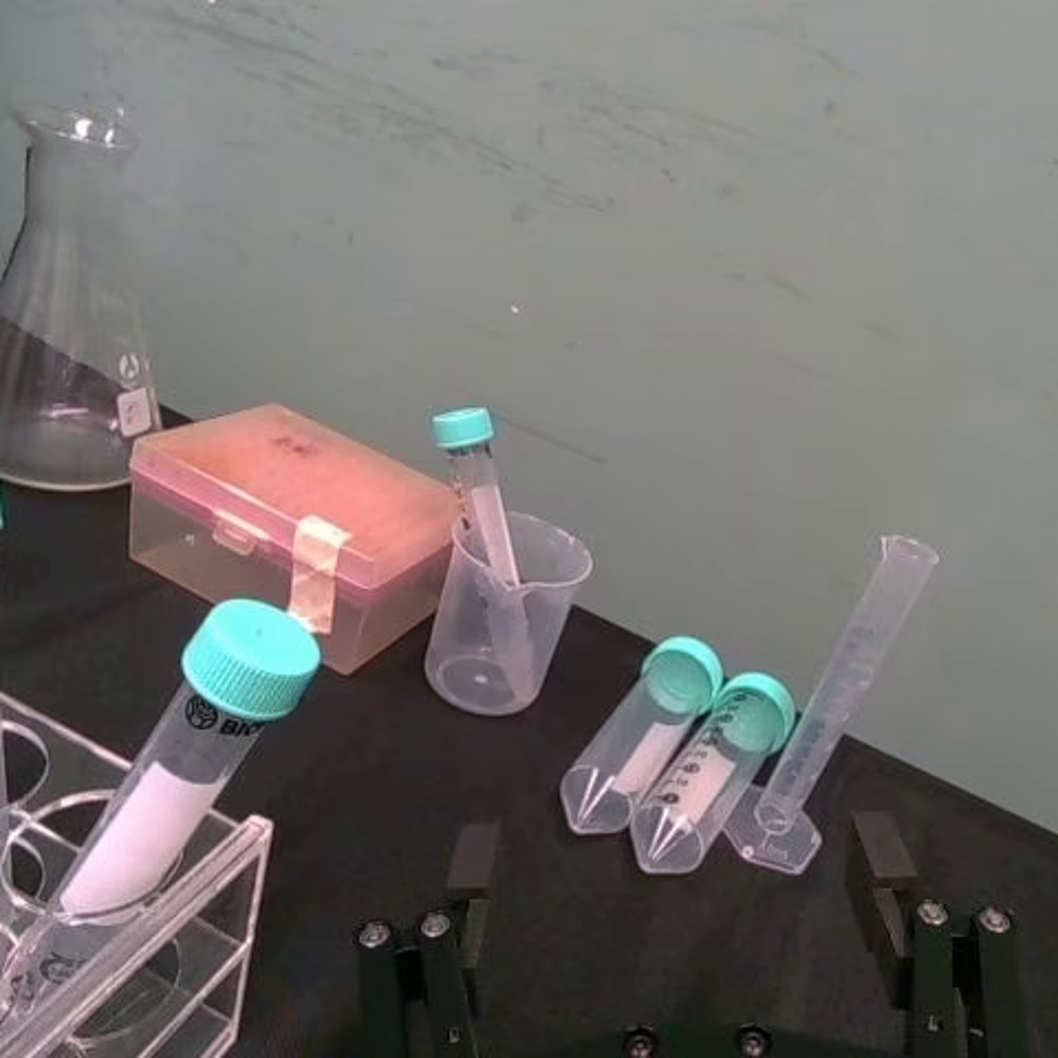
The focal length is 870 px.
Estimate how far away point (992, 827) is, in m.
0.391
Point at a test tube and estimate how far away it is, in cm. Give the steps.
Position in the image: (629, 750)
Edge pixels: (610, 717), (668, 757)
Span in pixels = √((668 − 610)² + (757 − 717)²) = 70 px
True span ≈ 2.9 cm
Depth = focal length × true span ÷ span in pixels = 870 × 2.9 ÷ 70 = 36.0 cm
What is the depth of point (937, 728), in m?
0.660
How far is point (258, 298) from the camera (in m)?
0.750
